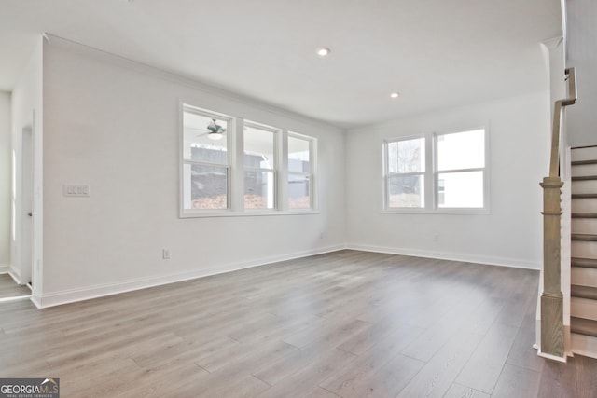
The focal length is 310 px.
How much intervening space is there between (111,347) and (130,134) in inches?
95.2

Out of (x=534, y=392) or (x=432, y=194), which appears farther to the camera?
(x=432, y=194)

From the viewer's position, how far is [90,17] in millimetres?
2791

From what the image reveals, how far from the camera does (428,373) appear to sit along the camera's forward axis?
1845 mm

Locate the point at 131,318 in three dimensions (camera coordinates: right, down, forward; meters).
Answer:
(-1.49, 1.06, 2.76)

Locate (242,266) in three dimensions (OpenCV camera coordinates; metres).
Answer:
(-0.87, 1.05, 4.86)

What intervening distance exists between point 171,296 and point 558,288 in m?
3.40

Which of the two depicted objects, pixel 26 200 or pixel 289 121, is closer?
pixel 26 200

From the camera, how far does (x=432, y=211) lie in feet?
19.0

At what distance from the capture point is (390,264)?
203 inches

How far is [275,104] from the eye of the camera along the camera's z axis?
527cm

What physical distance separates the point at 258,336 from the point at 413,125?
16.6 ft

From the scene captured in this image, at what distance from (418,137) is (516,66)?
2.30 m

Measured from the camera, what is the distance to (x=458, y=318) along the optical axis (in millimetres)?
2736

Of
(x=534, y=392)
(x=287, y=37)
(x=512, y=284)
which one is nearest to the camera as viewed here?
(x=534, y=392)

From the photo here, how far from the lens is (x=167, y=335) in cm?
240

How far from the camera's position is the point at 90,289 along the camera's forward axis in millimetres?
3332

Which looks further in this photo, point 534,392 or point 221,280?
point 221,280

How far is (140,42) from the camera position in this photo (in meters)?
3.22

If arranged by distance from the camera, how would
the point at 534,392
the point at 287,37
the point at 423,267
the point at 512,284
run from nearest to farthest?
the point at 534,392 → the point at 287,37 → the point at 512,284 → the point at 423,267

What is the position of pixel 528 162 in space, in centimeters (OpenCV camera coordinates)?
(354, -56, 479)

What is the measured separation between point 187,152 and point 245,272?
1.91 meters

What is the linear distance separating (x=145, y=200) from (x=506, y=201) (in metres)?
5.33
